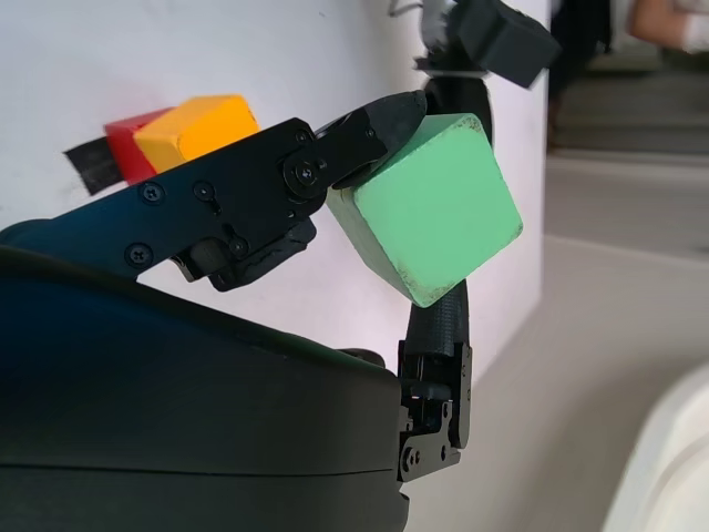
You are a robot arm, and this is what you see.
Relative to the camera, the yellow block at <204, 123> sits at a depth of 22 cm.
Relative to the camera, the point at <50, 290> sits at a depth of 5 cm.
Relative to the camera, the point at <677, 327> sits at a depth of 84 cm.
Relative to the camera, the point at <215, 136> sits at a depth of 22 cm.
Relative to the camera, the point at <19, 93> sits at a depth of 24 cm.
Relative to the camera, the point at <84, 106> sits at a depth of 26 cm.
